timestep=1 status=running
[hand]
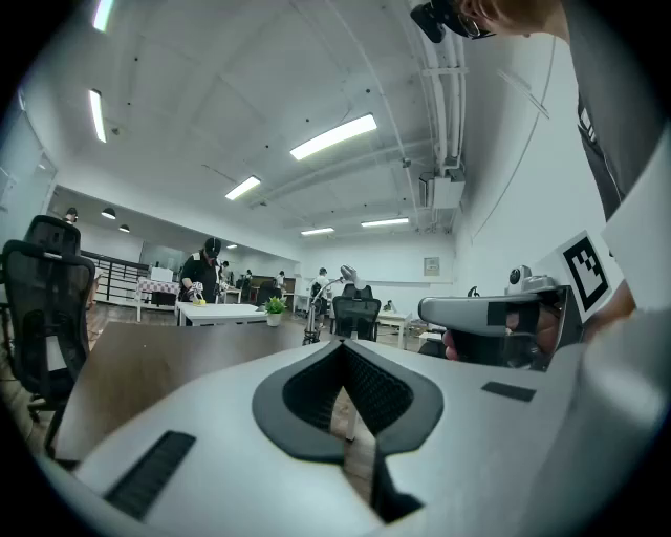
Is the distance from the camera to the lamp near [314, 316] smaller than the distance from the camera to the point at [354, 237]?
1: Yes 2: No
1
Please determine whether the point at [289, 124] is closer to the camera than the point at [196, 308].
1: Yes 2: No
2
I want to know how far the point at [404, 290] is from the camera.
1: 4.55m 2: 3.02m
1
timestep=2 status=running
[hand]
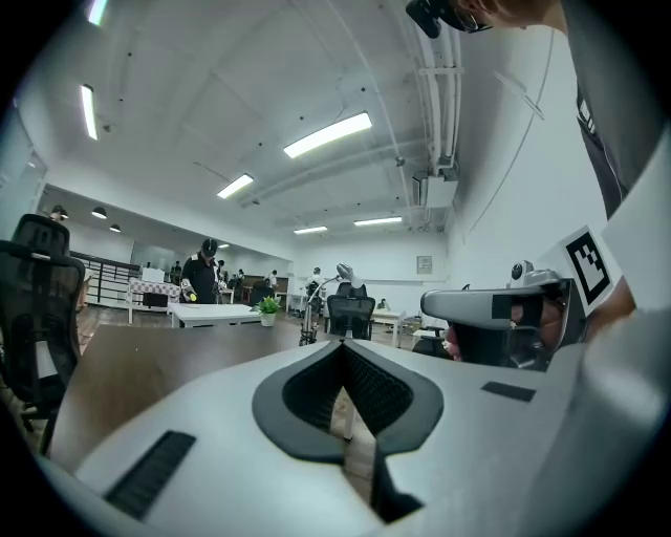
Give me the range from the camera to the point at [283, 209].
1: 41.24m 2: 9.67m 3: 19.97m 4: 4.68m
4
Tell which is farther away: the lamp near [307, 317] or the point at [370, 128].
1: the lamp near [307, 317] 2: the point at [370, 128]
2
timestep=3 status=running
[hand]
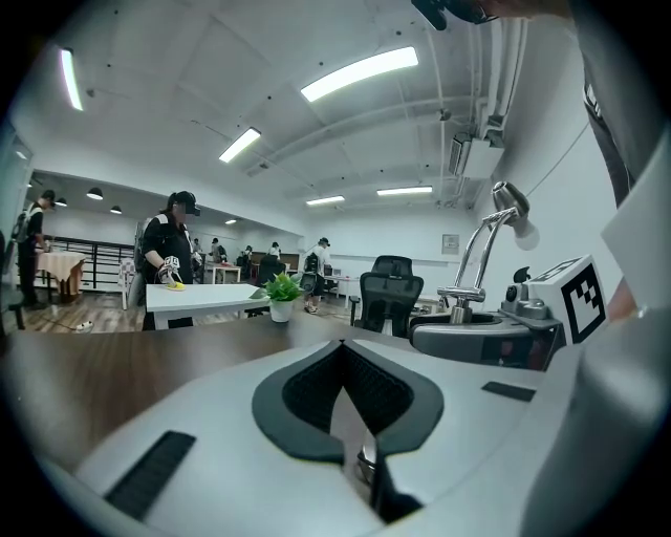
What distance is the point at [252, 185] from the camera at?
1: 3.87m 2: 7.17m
1
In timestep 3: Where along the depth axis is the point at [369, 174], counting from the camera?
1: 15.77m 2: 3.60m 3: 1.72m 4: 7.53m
2
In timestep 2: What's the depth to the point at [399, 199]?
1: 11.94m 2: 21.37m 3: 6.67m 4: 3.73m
4
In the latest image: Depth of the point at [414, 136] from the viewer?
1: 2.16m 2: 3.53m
1
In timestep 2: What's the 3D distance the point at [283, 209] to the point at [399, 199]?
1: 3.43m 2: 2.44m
1
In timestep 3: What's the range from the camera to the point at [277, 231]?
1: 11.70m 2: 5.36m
2
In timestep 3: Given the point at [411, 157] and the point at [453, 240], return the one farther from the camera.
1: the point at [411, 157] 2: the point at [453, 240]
2
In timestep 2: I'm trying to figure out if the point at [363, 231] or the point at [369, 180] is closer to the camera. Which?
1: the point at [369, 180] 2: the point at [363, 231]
1
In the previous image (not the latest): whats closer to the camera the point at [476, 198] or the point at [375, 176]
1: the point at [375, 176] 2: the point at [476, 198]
2
